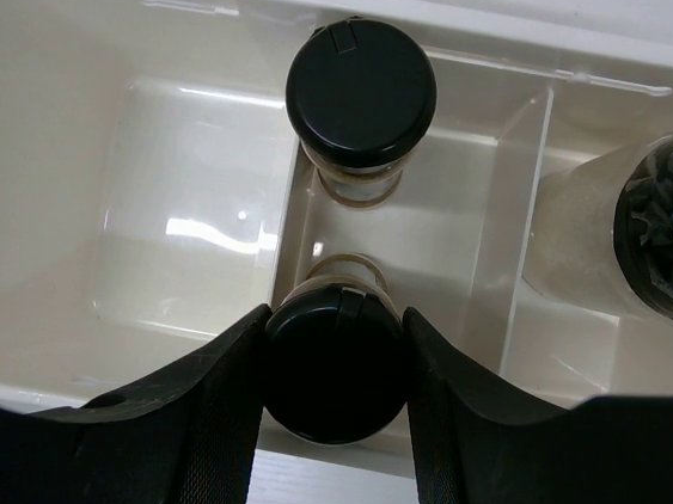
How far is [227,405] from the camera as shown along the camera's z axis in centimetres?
9.9

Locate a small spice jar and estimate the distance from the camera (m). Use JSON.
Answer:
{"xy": [336, 368], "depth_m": 0.114}

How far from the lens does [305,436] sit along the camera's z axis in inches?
4.54

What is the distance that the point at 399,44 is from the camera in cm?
12.5

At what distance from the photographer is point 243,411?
0.367ft

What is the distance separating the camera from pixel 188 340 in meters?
0.235

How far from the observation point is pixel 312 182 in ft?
0.753

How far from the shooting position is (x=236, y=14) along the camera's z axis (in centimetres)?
15.7

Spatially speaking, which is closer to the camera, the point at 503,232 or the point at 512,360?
the point at 503,232

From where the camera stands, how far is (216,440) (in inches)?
3.60

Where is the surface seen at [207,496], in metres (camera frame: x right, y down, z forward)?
(-0.024, 0.045, 0.086)

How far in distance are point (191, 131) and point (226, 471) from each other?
18.2cm

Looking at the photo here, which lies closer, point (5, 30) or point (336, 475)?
point (5, 30)

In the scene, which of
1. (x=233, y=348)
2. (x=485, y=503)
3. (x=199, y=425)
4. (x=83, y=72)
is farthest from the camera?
(x=83, y=72)

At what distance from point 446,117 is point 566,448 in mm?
191

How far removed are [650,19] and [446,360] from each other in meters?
0.232

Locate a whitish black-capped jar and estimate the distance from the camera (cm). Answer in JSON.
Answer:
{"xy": [667, 225], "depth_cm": 11.8}

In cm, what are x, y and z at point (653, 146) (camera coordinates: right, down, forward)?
(9.6, -3.2, 13.7)

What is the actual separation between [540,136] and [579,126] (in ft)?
0.122
